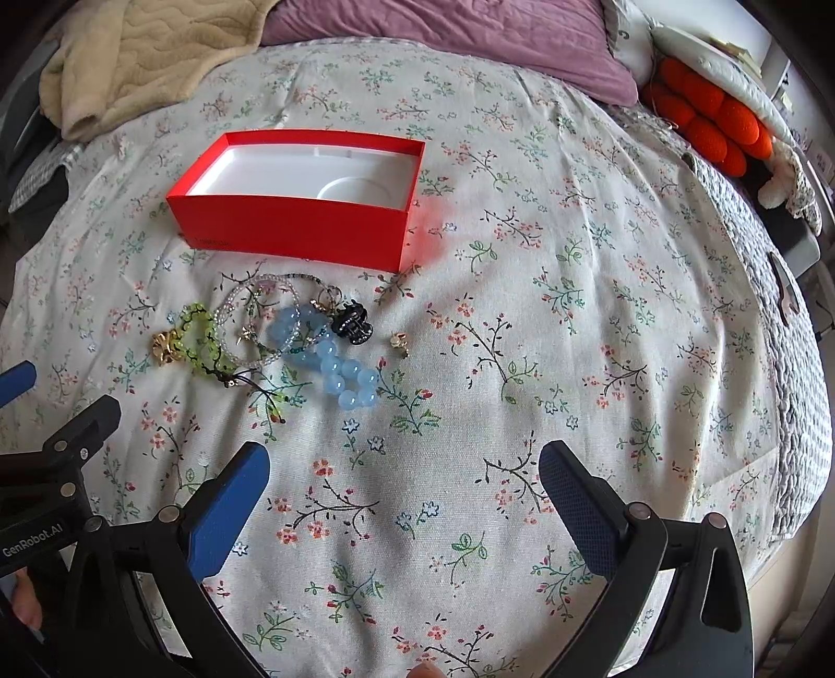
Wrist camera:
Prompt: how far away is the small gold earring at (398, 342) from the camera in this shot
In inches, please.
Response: 7.7 inches

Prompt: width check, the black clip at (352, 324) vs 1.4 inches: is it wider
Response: no

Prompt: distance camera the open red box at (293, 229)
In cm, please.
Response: 18.9 centimetres

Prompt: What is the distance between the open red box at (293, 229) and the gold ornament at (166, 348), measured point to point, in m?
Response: 0.120 metres

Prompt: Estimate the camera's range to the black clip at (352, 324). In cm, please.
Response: 19.1 centimetres

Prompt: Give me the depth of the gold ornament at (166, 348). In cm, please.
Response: 17.4 centimetres

